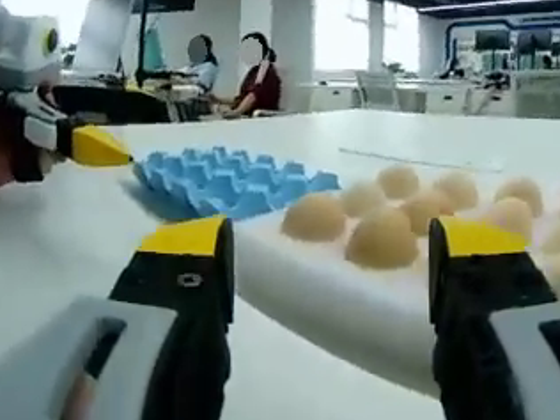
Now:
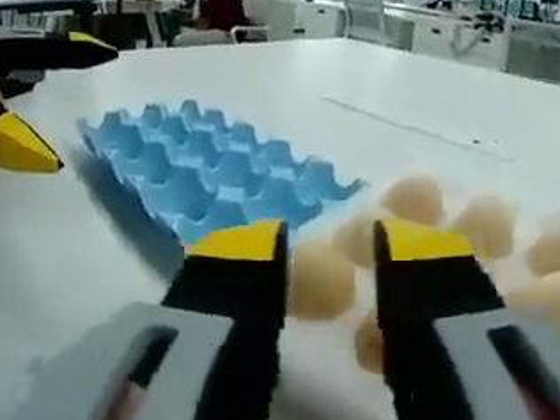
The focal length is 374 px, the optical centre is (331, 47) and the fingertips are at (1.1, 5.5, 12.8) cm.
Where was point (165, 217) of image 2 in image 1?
[207, 203]
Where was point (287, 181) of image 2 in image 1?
[301, 183]
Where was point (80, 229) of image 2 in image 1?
[135, 223]
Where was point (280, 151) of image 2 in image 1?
[296, 168]
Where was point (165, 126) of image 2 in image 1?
[201, 159]
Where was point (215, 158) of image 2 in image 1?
[242, 173]
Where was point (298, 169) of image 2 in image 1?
[310, 179]
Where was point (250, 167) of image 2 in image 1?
[271, 179]
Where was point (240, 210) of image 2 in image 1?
[264, 200]
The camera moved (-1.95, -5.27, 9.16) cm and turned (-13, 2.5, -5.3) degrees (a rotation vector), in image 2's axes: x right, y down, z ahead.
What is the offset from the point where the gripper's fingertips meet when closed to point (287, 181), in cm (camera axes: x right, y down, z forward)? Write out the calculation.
Match in image 1: (301, 183)
Lens distortion: small
Corrected for the turn = (301, 183) rotated by (13, -2.5, 5.3) degrees = (278, 89)
Shift in y = 89 - 181 = -92 px
Pixels from centre = 89 - 47 = 42 px
Depth = (focal length * move down - pixels from centre * move ahead) / shift = (374 * (-5.27) - 42 * 9.16) / (-92) = (-1970.98 - 384.72) / (-92) = -2355.7 / (-92) = 25.6 cm
Right of the camera: about -3.2 cm
Down from the camera: about 9.7 cm
From the fingertips = (right, down, depth) - fingertips = (-3.2, 9.7, 25.6) - (1.1, 5.5, 12.8) = (-4.3, 4.2, 12.8) cm
Is that point where the fingertips would close? no
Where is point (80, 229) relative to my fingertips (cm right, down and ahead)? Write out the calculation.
Match in image 1: (135, 223)
Lens distortion: too large to triangulate
Depth by eye: about 19.4 cm
Right of the camera: about -17.5 cm
Down from the camera: about 12.7 cm
From the fingertips = (right, down, depth) - fingertips = (-17.5, 12.7, 19.4) - (1.1, 5.5, 12.8) = (-18.6, 7.2, 6.6) cm
Is that point where the fingertips would close? no
